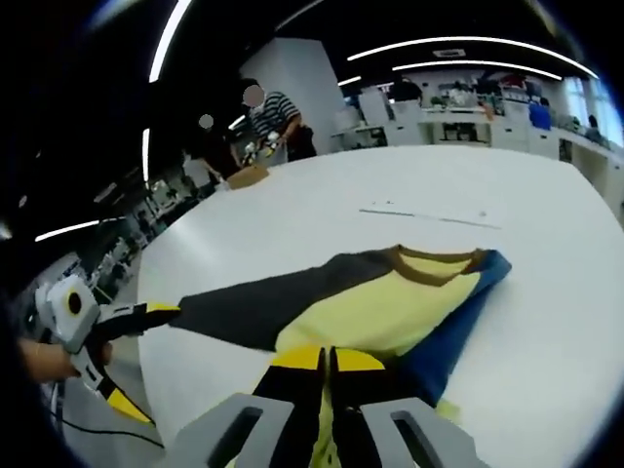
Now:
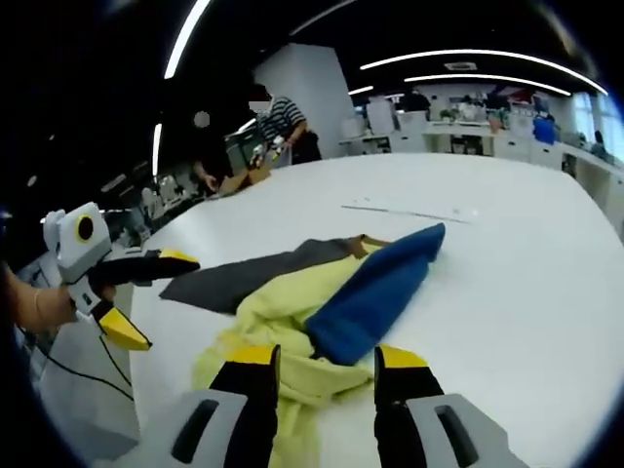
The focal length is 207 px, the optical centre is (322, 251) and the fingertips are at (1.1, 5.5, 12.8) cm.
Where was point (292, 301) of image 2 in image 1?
[341, 331]
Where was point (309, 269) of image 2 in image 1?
[350, 291]
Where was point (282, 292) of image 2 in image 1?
[327, 321]
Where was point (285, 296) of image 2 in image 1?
[331, 326]
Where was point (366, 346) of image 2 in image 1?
[441, 381]
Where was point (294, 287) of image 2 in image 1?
[340, 313]
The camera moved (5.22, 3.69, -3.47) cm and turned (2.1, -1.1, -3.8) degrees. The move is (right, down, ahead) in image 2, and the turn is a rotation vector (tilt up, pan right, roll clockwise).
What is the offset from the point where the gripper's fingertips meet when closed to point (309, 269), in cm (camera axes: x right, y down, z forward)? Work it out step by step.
In image 1: (350, 291)
Lens distortion: small
With the camera's turn undone = (350, 291) rotated by (-2.1, 1.1, 3.8) degrees = (351, 301)
Shift in x = 351 − 309 = 42 px
Pixels from centre = 351 − 322 = 29 px
Depth = (focal length × move right − pixels from centre × move ahead) ÷ shift = (207 × 5.22 − 29 × (-3.47)) ÷ 42 = (1080.54 − (-100.63)) ÷ 42 = 1181.17 ÷ 42 = 28.1 cm
Right of the camera = (x − centre x) × depth ÷ focal length = (309 − 322) × 28.1 ÷ 207 = -1.8 cm
Down from the camera = (y − centre y) × depth ÷ focal length = (269 − 251) × 28.1 ÷ 207 = 2.4 cm
From the fingertips = (right, down, depth) − fingertips = (-1.8, 2.4, 28.1) − (1.1, 5.5, 12.8) = (-2.9, -3.1, 15.3) cm
Between the fingers? no
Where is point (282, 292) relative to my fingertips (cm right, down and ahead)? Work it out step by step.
In image 1: (327, 321)
Lens distortion: small
With the camera's turn undone = (327, 321) rotated by (-2.1, 1.1, 3.8) degrees = (326, 330)
Shift in x = 326 − 282 = 44 px
Pixels from centre = 326 − 322 = 4 px
Depth = (focal length × move right − pixels from centre × move ahead) ÷ shift = (207 × 5.22 − 4 × (-3.47)) ÷ 44 = (1080.54 − (-13.88)) ÷ 44 = 1094.42 ÷ 44 = 24.9 cm
Right of the camera ≈ -5.0 cm
Down from the camera ≈ 5.2 cm
From the fingertips = (right, down, depth) − fingertips = (-5.0, 5.2, 24.9) − (1.1, 5.5, 12.8) = (-6.1, -0.3, 12.1) cm
Between the fingers? no
